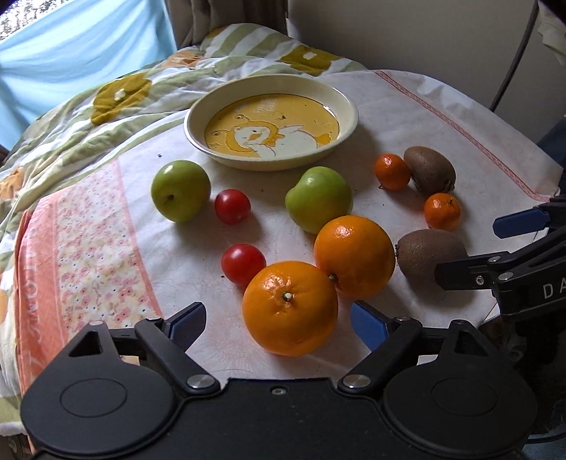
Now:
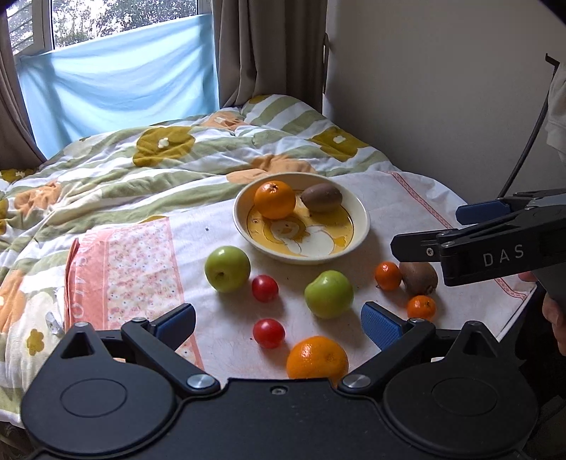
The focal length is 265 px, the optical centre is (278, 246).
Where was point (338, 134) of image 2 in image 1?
[308, 51]
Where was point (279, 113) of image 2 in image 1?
[240, 40]
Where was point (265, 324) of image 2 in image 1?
[237, 252]
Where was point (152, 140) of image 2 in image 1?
[108, 95]
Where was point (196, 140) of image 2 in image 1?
[153, 82]
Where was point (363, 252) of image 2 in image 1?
[354, 150]
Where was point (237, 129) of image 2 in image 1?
[197, 65]
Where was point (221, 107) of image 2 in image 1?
[178, 48]
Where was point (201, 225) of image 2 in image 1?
[152, 153]
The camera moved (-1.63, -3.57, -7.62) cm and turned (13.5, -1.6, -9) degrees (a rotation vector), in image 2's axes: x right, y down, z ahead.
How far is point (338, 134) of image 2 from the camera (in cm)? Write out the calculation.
In image 1: (308, 51)
Lens distortion: too large to triangulate
Depth ≈ 99.6 cm
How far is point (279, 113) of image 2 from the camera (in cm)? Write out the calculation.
In image 1: (240, 40)
Lens distortion: too large to triangulate
Depth ≈ 109.7 cm
